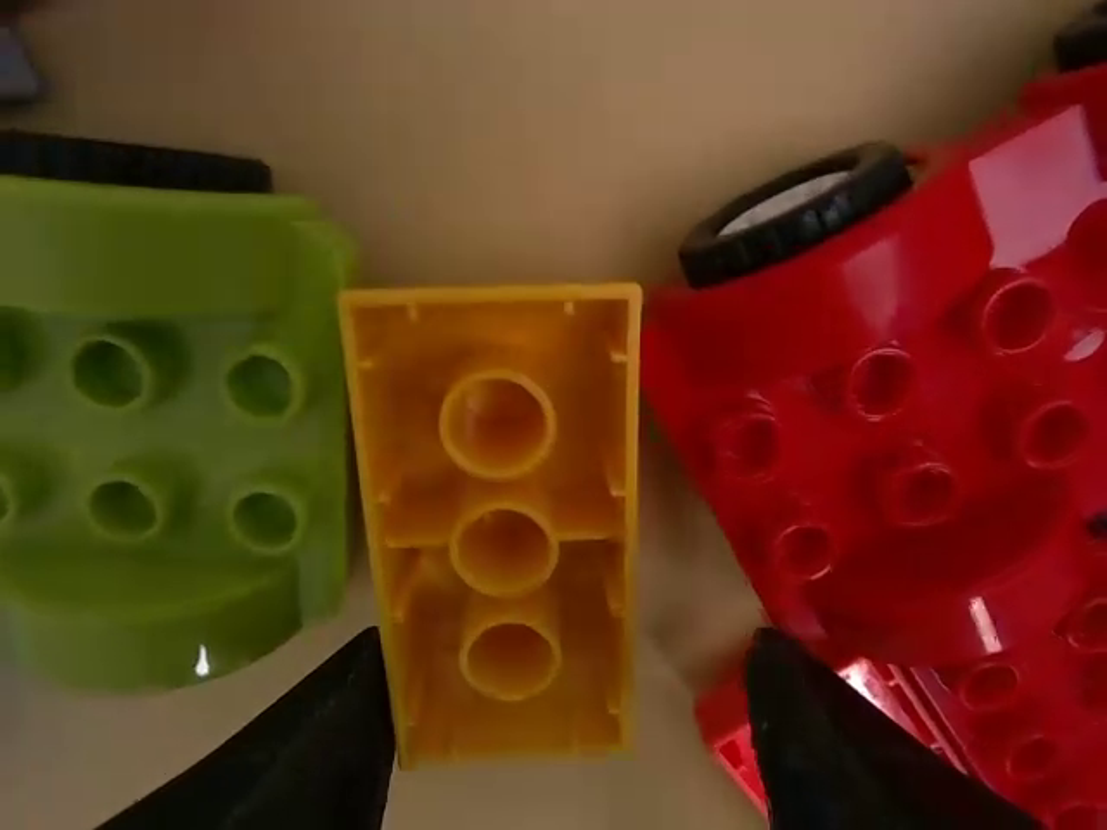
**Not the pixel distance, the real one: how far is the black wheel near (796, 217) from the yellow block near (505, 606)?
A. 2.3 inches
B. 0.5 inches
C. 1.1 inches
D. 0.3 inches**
A

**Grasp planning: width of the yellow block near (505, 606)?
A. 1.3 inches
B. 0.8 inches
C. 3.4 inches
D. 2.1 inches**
A

